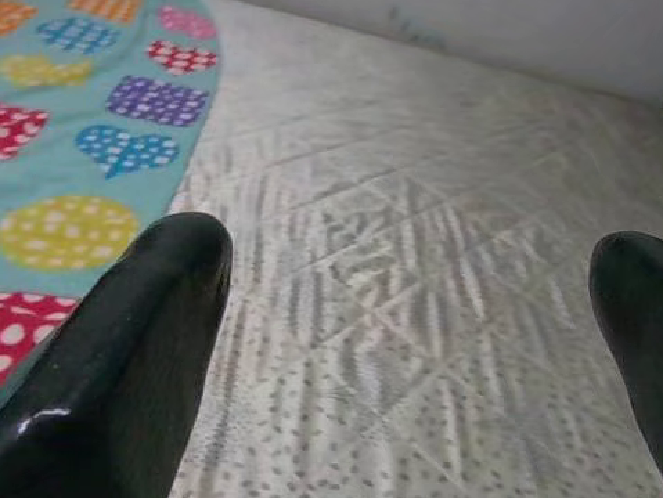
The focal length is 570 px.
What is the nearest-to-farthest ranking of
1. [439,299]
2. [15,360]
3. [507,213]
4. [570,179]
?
1. [15,360]
2. [439,299]
3. [507,213]
4. [570,179]

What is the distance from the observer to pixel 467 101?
3.913ft

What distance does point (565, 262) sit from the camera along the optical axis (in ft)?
2.60

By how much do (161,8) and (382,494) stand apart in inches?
40.27

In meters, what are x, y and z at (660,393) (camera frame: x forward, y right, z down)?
(0.078, 0.047, 0.021)

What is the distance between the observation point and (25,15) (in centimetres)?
96.6

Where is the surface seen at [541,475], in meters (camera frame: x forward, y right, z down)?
(0.509, 0.192, 0.206)

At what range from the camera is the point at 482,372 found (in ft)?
1.93

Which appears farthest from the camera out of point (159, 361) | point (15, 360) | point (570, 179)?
point (570, 179)

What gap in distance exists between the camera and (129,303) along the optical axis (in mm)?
72

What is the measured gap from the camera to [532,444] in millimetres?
532

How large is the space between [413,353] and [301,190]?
296 millimetres

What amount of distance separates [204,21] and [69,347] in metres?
1.21

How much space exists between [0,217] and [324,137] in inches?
18.50

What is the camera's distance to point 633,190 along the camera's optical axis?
1.06 metres

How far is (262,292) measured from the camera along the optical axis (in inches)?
24.14

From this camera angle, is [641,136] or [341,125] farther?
[641,136]

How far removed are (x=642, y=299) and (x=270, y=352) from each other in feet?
1.61

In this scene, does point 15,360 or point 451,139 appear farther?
point 451,139

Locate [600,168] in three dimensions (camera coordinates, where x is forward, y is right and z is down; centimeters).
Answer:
(109.2, 54.4, -16.3)

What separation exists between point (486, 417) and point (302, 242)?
291 mm

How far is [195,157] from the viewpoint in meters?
0.78
